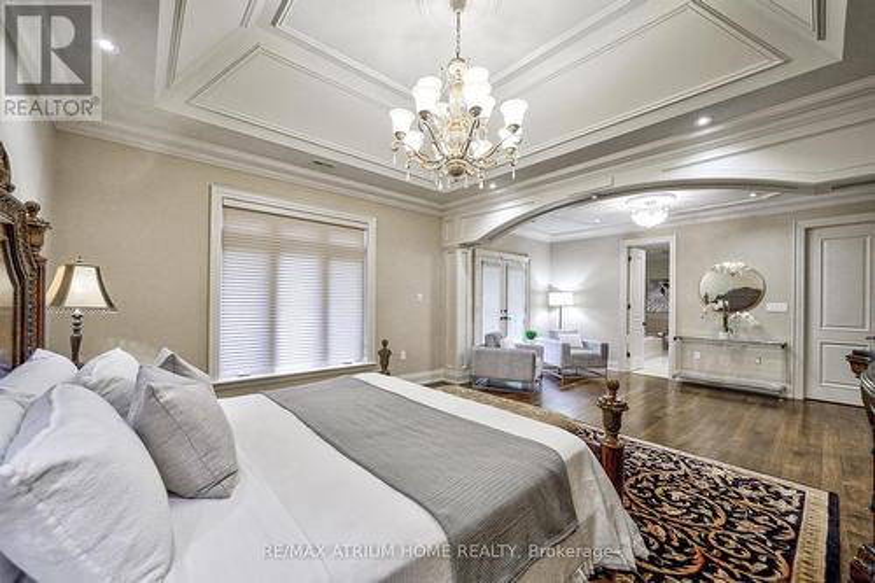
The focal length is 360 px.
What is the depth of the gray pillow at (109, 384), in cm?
132.8
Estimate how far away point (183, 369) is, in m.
1.583
